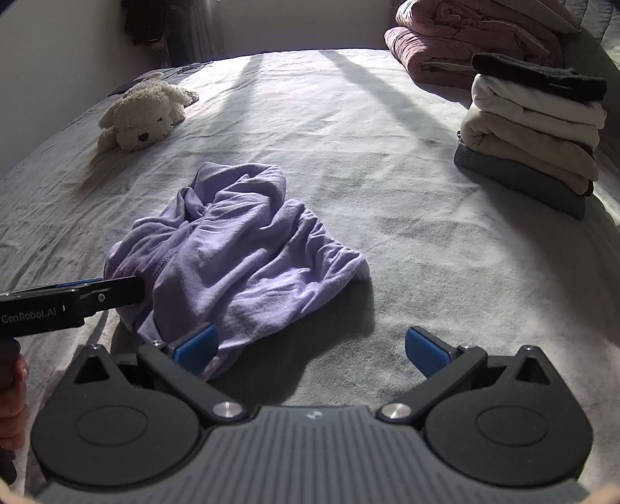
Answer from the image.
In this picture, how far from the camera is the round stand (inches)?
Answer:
not in view
Checking: how far is the white plush dog from my camera right now (inches)?
Answer:
16.6
